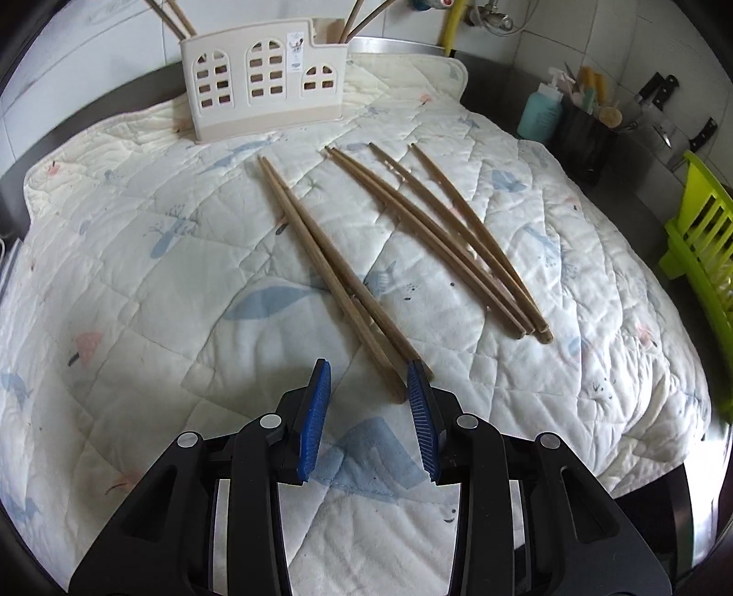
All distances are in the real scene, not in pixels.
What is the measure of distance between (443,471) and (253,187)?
23.1 cm

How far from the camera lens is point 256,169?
0.739 ft

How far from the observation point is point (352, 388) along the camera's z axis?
12.7 centimetres

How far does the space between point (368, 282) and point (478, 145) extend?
0.273m

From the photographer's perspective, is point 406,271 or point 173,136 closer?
point 406,271

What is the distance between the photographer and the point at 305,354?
0.134 m

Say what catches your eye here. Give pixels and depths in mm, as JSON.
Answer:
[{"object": "quilt", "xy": [137, 256], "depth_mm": 156}]

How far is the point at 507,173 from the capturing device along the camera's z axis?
265mm

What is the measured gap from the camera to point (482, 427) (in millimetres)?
72

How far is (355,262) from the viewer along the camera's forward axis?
0.171 metres

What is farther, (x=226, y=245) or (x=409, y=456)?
(x=226, y=245)

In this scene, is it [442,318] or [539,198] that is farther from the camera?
[539,198]

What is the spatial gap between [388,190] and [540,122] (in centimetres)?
38.7

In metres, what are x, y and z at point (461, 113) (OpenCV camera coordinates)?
(0.155, -0.308, 0.387)

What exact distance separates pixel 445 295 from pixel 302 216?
0.357 ft

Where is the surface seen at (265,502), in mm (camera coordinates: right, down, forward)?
(-23, 46, 47)

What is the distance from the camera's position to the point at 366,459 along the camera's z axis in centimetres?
10.8

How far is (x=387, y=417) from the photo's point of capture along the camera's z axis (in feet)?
0.395
